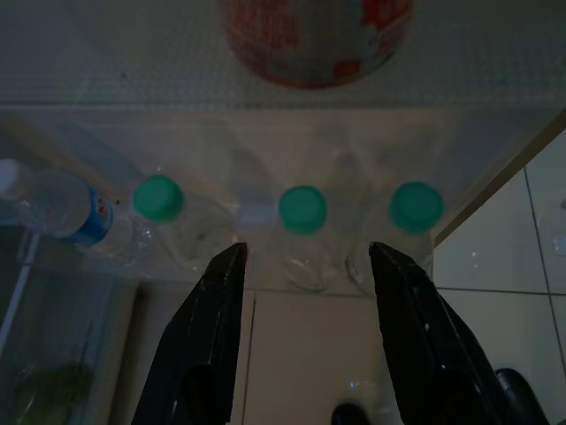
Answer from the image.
Is the distance from the camera to the spot at pixel column 422, row 230 smaller than the distance from the camera to the spot at pixel column 226, row 403?
no
Which has the larger distance to the camera, the spot at pixel column 317, row 219 or the spot at pixel column 208, row 274?
the spot at pixel column 317, row 219
Work out how far the spot at pixel column 422, row 230 is from the spot at pixel column 317, row 219.
about 59 millimetres
which one is more distant the spot at pixel column 236, row 257 or the spot at pixel column 436, row 312
the spot at pixel column 236, row 257
Is it more than 30 millimetres from the camera to the spot at pixel column 471, row 344?
yes
What distance separates the spot at pixel column 471, row 344 from the spot at pixel column 208, row 274?
about 60 millimetres
